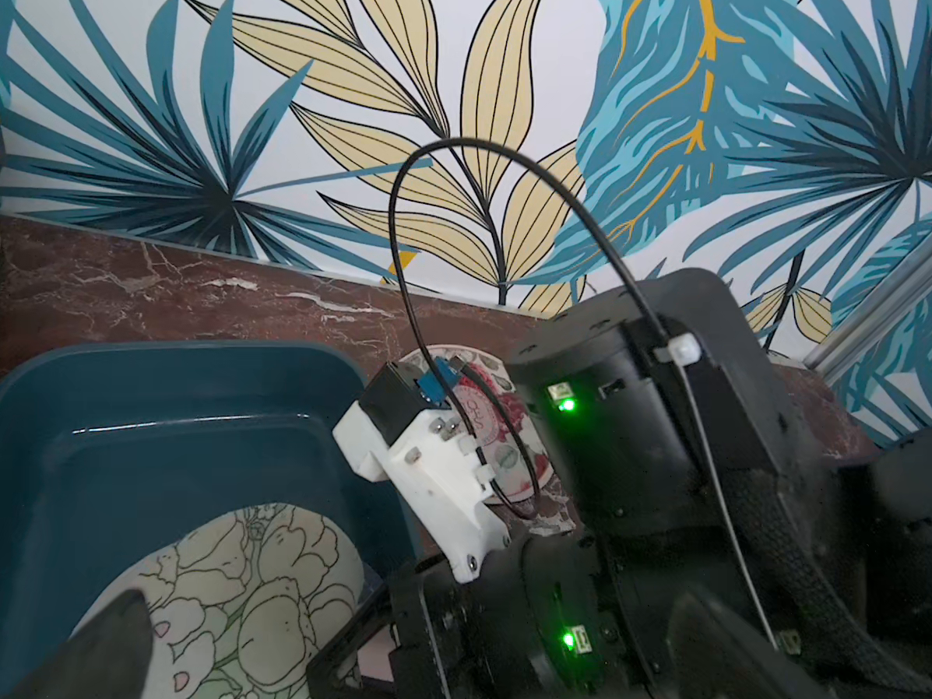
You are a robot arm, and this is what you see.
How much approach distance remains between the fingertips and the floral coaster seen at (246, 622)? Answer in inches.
5.7in.

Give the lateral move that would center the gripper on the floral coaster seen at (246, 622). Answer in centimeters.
Left 10.1cm.

